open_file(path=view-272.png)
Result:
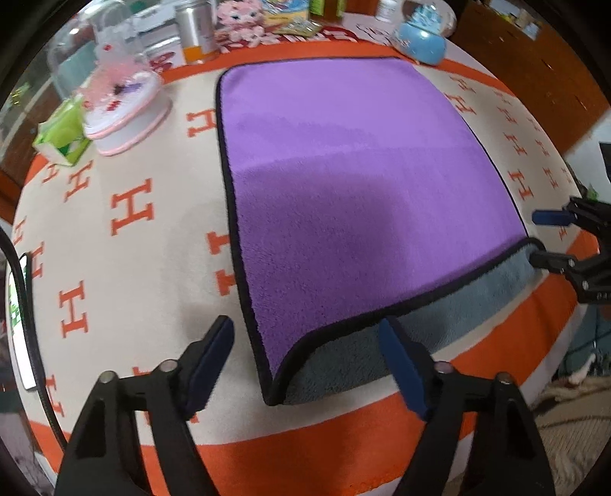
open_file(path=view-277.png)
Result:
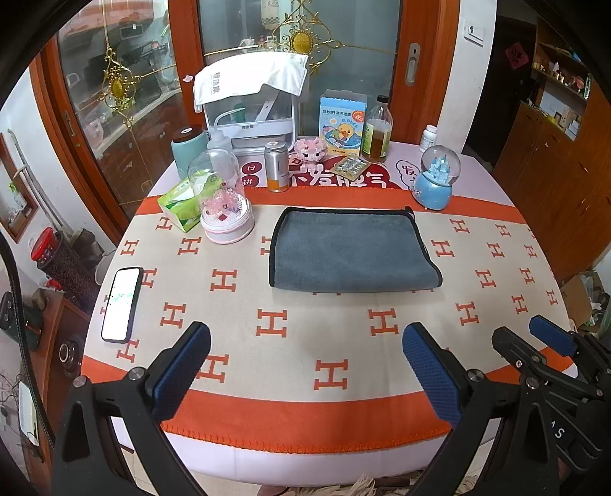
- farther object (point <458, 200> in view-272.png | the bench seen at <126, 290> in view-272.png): point <458, 200> in view-272.png
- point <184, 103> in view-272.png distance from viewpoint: 8 inches
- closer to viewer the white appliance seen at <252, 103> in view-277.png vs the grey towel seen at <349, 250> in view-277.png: the grey towel
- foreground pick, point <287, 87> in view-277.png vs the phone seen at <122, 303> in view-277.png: the phone seen at <122, 303> in view-277.png
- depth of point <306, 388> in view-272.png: 4 inches
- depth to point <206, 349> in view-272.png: 3 inches
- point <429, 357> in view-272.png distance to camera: 3 inches
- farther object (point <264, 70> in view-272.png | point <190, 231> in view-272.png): point <264, 70> in view-272.png
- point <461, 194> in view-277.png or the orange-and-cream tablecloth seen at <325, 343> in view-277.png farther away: point <461, 194> in view-277.png
